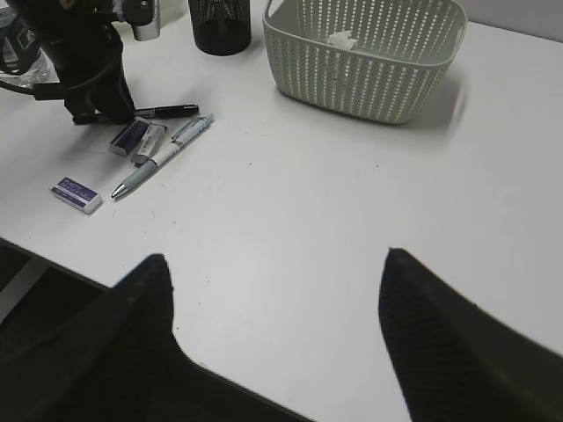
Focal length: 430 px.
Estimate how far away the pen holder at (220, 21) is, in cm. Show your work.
Actual span: about 7.3 cm
Edges: (193, 27), (250, 27)
Apparent span = 250 - 193 = 57 px
Depth = focal length * actual span / apparent span = 430 * 7.3 / 57 = 55.1 cm
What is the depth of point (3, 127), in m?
0.47
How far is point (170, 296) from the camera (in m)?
0.12
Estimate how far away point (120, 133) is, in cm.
45.5
